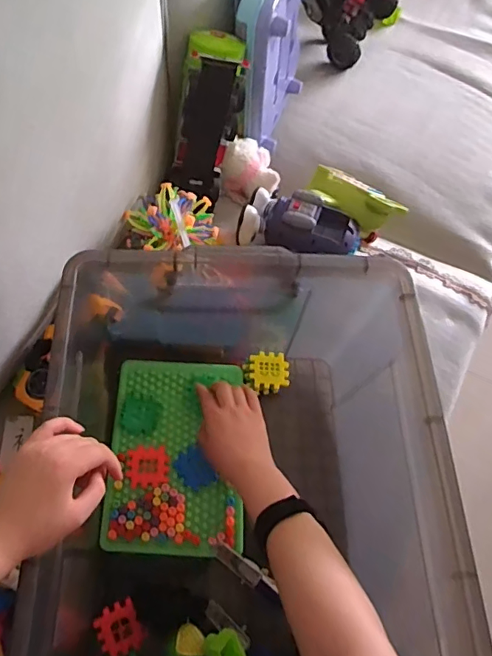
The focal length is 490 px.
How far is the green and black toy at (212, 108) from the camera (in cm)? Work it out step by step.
Opposite edges: (222, 31), (198, 198)
Physical span ≈ 26.4 cm
Apparent span = √((222 − 198)² + (198 − 31)²) = 169 px
Depth = focal length × physical span / apparent span = 490 × 26.4 / 169 = 76.5 cm
